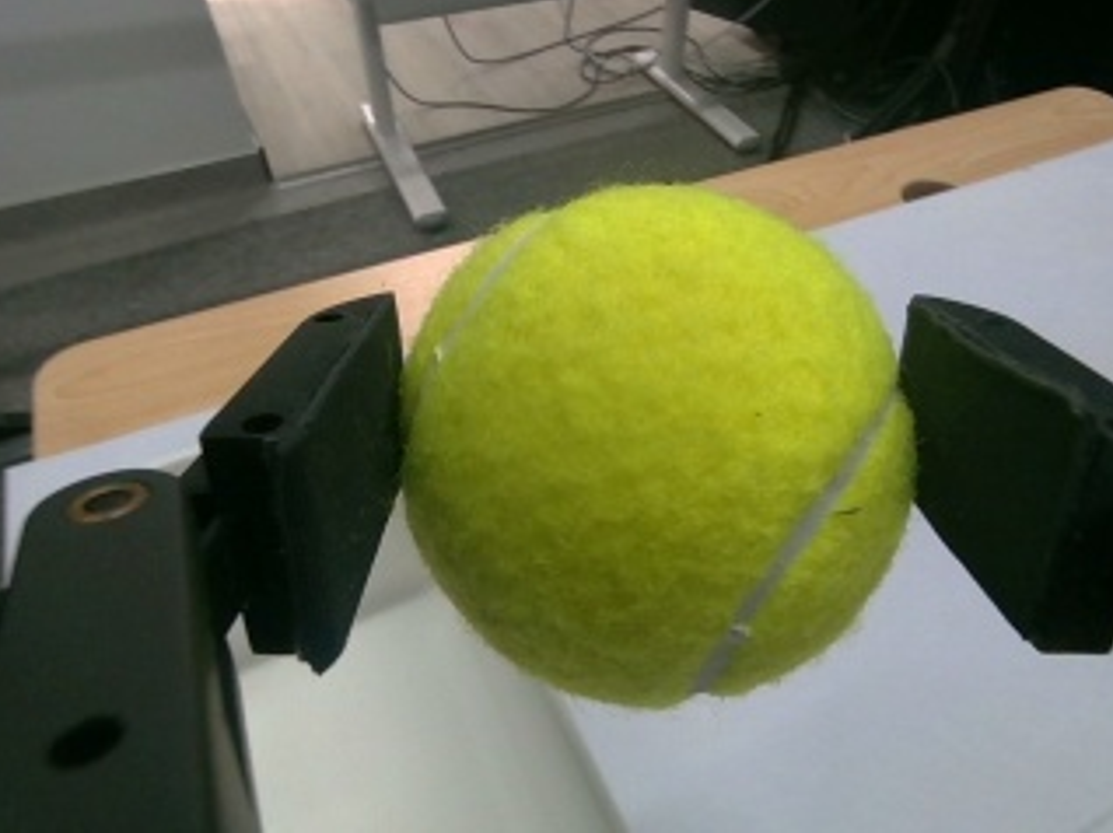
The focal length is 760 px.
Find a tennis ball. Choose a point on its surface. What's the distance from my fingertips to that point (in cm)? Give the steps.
Where the fingertips would meet: at (634, 380), depth: about 10.8 cm
Tennis ball: at (656, 418), depth: about 8.6 cm
Ahead = object depth - fingertip depth = 8.6 - 10.8 = -2.2 cm
Right of the fingertips: about 0.1 cm
Down from the fingertips: about 0.5 cm
Distance = sqrt(ahead^2 + right^2 + down^2) = sqrt((-2.2)^2 + 0.1^2 + 0.5^2) = 2.3 cm
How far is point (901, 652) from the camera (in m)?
0.274
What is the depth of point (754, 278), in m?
0.092
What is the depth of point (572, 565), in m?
0.090
